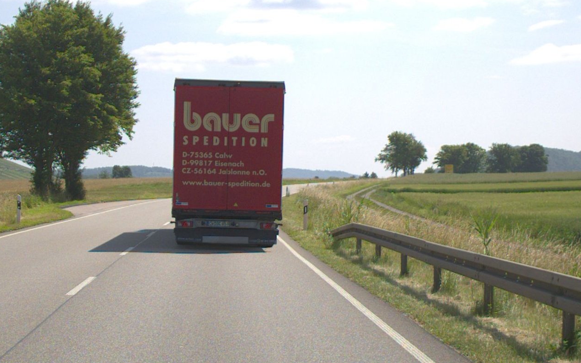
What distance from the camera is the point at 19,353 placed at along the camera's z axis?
14.0 m

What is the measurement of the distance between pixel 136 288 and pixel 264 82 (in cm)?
1383

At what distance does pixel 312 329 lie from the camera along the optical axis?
1683 cm

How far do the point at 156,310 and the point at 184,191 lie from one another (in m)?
16.3

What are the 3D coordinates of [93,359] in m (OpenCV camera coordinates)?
(-1.70, 1.53, 13.59)

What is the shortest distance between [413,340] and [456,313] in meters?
2.60

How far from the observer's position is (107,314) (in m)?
18.2

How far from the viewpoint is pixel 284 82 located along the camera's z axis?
35.8 m

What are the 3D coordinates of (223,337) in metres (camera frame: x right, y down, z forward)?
(-0.67, 1.54, 15.72)

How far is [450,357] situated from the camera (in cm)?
1428

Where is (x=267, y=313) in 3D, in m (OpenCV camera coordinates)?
(-0.27, 1.56, 18.75)

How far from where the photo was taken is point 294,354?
14.1 meters

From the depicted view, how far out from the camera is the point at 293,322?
58.0ft

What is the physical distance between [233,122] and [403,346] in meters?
20.9

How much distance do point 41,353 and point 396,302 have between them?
7889 millimetres

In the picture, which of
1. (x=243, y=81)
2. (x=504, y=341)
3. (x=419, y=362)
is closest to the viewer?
(x=419, y=362)

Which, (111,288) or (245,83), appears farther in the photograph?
(245,83)

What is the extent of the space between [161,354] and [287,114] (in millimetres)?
21960

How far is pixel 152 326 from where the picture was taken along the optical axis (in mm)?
16745

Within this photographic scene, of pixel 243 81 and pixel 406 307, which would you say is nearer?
pixel 406 307

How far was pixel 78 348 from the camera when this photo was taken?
1452 cm

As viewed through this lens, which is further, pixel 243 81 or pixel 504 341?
pixel 243 81

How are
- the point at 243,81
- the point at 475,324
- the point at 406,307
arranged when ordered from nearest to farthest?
the point at 475,324 < the point at 406,307 < the point at 243,81
